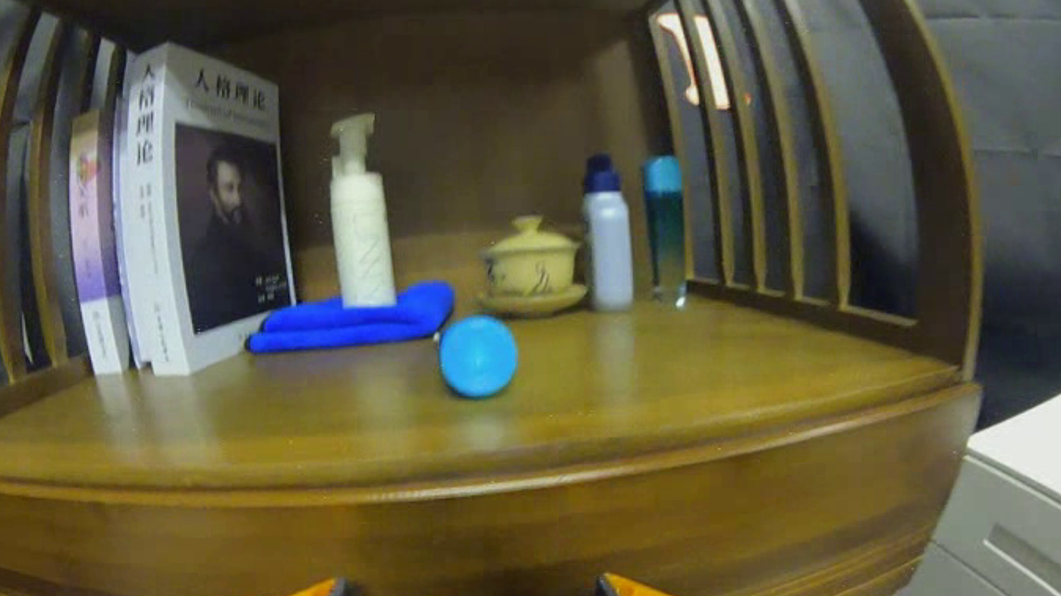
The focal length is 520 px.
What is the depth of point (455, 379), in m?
0.206
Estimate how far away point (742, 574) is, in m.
0.162
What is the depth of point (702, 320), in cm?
32.2
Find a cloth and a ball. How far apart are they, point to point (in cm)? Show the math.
Cloth: at (356, 323), depth ≈ 34.0 cm
Ball: at (477, 356), depth ≈ 20.3 cm
Offset in the image plane ≈ 8.6 cm
Depth offset = 34.0 − 20.3 = 13.7 cm
Straight-line distance = √(offset in the image plane² + depth offset²) = √(8.6² + 13.7²) = 16.2 cm
